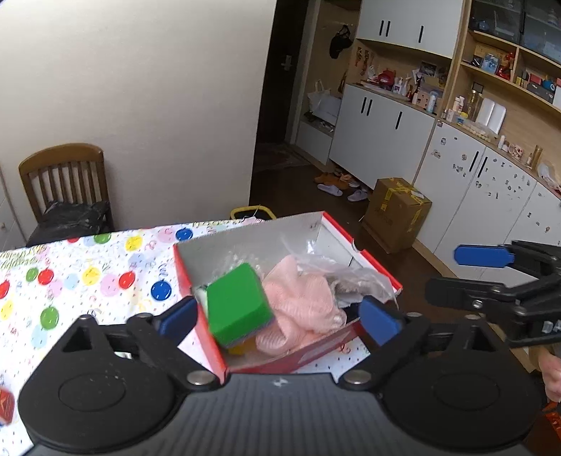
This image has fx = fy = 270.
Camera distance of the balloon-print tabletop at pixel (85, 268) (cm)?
Its depth is about 41.8 cm.

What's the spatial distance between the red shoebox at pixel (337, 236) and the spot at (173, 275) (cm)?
Looks like 30.6 cm.

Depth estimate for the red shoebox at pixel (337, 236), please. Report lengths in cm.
It's 47.5 cm away.

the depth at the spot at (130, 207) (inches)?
Estimated at 45.7 in.

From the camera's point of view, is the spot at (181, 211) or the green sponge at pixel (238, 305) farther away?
The spot at (181, 211) is further.

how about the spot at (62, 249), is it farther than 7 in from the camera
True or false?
True.

